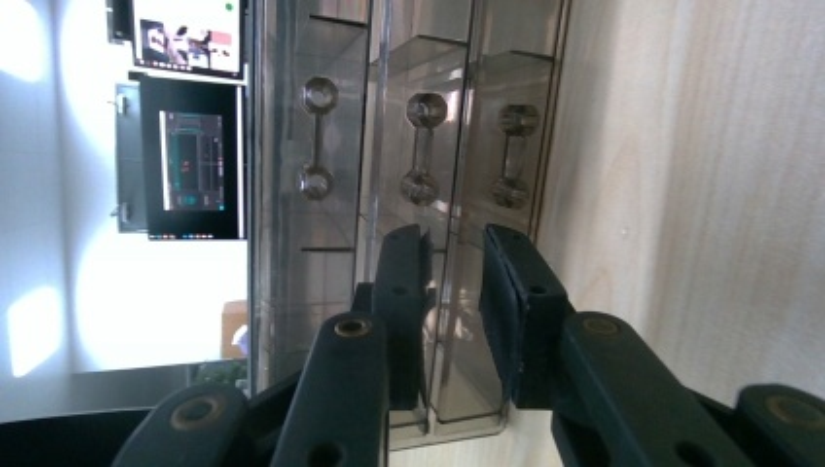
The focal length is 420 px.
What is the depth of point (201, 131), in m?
1.608
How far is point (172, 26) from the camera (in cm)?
138.7
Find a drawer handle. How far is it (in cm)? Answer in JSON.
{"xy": [423, 148], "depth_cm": 14.2}
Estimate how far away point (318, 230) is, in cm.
13.9
